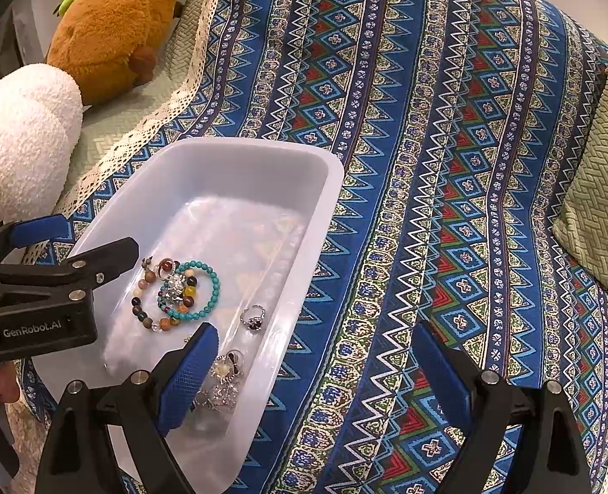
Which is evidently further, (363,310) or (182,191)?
(182,191)

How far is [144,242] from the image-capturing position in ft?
0.80

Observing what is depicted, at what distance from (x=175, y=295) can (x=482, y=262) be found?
29.7 cm

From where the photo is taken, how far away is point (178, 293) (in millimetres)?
211

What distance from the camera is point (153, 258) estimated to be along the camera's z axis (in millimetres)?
246

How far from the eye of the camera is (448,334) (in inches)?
7.29

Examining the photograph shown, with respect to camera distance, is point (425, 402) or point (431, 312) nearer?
point (425, 402)

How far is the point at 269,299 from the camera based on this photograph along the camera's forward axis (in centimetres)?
21.7

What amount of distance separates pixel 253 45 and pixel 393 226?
324mm

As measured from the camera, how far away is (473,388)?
0.187 feet

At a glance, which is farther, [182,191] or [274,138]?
[274,138]

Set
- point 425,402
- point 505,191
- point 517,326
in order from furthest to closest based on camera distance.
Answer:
point 505,191 > point 517,326 > point 425,402

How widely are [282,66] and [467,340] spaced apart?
0.39m

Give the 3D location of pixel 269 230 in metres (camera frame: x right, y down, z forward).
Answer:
(-0.034, -0.017, 0.263)

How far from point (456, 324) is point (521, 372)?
87mm

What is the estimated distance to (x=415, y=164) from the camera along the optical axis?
0.944 feet

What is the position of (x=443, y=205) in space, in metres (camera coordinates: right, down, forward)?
(0.161, -0.048, 0.269)

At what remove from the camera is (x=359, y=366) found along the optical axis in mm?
178

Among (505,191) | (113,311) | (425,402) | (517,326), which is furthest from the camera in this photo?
(505,191)

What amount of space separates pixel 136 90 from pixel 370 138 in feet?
1.32

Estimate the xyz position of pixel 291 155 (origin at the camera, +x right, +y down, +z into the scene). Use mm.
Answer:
(-12, -85, 232)

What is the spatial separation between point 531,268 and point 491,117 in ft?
0.62

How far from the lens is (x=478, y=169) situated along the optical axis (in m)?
0.27
